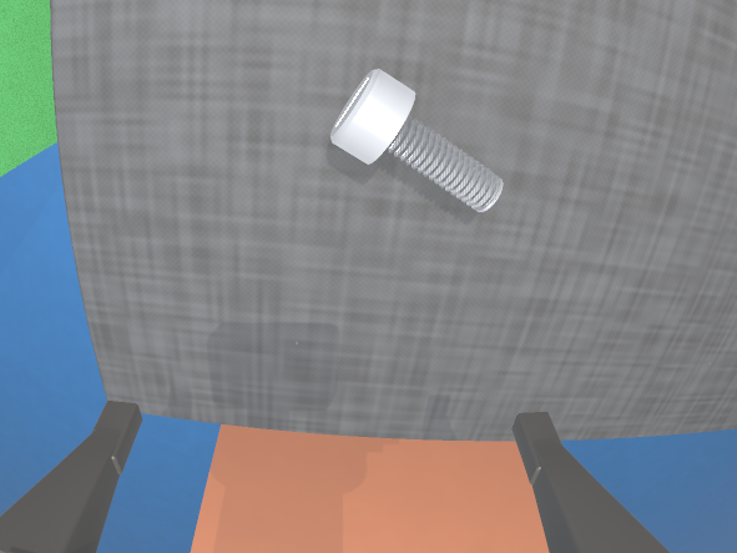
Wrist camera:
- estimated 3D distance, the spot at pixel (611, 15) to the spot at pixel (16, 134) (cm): 76
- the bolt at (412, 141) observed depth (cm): 16
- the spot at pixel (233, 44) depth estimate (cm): 16
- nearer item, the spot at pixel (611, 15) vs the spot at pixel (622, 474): spot at pixel (611, 15)
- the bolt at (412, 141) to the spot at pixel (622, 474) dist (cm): 203
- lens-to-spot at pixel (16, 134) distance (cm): 59
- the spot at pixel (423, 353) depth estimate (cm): 24
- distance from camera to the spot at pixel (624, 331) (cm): 24
